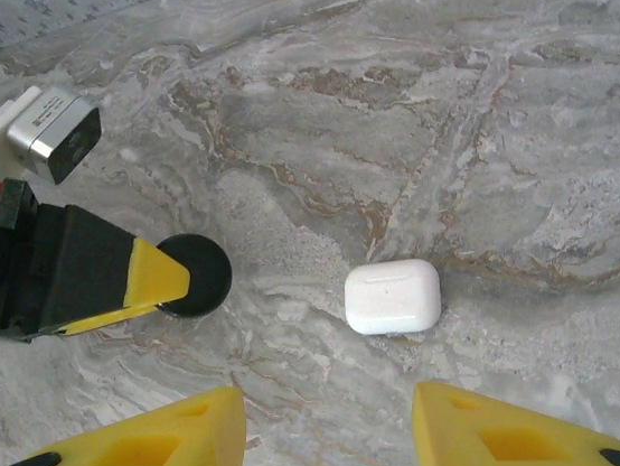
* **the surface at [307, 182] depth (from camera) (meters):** 0.351
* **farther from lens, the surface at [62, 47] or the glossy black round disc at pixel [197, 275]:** surface at [62, 47]
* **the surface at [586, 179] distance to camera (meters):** 0.261
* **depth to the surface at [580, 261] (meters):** 0.244
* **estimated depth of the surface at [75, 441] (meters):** 0.069
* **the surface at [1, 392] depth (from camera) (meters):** 0.397
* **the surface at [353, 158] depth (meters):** 0.342
